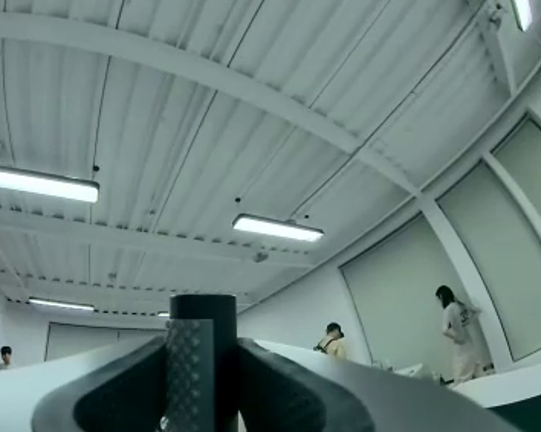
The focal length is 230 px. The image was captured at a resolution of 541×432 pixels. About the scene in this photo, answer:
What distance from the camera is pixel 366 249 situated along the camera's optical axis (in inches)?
143.89

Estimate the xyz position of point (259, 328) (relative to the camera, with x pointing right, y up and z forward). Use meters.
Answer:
(-0.166, -2.506, 4.879)

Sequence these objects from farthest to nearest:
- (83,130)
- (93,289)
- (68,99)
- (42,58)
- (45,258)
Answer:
(93,289)
(45,258)
(83,130)
(68,99)
(42,58)

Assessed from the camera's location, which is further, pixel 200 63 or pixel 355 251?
pixel 355 251

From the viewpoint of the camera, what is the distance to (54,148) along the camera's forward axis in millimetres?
1263

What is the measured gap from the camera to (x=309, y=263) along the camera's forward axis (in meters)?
3.971

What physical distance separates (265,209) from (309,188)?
0.554m

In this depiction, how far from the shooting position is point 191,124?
1.598m

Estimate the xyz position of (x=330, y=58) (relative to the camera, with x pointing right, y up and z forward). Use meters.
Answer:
(0.483, 1.109, 1.528)

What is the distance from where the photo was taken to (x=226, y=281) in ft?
13.971

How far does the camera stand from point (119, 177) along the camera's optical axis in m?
1.732

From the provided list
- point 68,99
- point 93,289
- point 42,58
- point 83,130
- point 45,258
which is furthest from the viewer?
point 93,289

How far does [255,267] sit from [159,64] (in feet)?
11.493

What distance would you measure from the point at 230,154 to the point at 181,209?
0.834 m

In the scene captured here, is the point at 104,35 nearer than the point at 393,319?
Yes

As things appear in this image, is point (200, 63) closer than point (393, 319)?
Yes

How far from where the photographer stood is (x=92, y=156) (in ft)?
4.771

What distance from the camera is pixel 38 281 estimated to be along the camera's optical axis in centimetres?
253.8

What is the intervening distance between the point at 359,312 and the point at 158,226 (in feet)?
10.519

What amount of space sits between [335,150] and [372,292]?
2297 millimetres

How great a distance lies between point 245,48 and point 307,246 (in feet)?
10.031

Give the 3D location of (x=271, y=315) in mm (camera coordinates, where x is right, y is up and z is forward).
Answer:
(82, -2104, 4769)

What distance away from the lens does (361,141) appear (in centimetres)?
226.4
